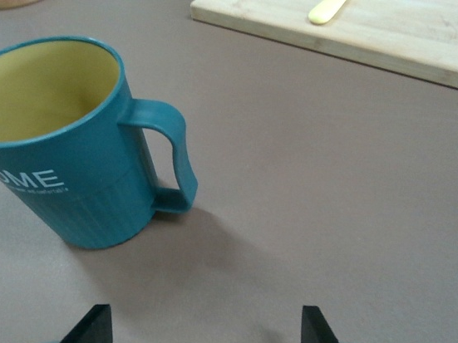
Input: Would lifting the cup at (x=51, y=118) straight up in the picture leave it on the left side of the image?
Output: Yes
Input: Splitting the photo down the middle, which half would be wrong to throw away if the part of the cutting board at (x=434, y=41) is needed, right or left?
Output: Right
Input: If this photo were placed immediately to the right of another photo, would the cutting board at (x=434, y=41) be closer to the join than to this photo's outer edge?
Output: No
